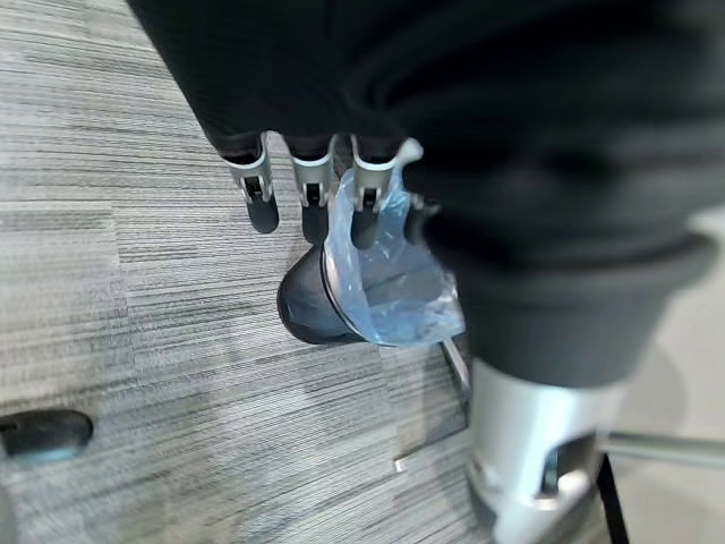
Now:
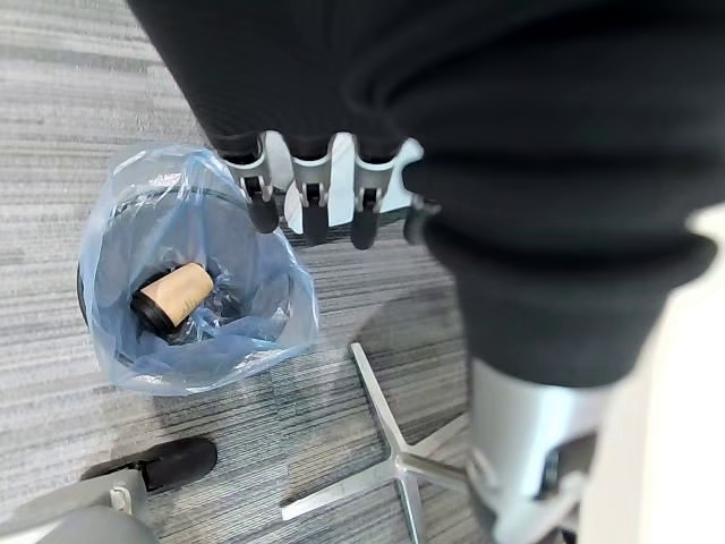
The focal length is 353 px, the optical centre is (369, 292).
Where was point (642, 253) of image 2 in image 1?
on the gripper
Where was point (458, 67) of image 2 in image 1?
on the gripper
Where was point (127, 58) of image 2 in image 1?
hidden
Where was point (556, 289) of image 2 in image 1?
on the gripper
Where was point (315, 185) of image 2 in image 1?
on the gripper
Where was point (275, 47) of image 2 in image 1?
on the gripper
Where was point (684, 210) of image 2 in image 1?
on the gripper
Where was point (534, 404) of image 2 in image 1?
on the gripper
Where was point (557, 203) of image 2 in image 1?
on the gripper
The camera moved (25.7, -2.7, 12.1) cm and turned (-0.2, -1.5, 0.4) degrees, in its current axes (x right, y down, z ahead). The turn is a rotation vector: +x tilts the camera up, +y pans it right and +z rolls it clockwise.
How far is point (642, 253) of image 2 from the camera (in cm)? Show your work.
Match in image 1: it moves with the camera, so can't triangulate
Depth ≈ 4.9 cm
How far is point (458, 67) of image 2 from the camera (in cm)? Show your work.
Match in image 1: it moves with the camera, so can't triangulate
Depth ≈ 4.8 cm
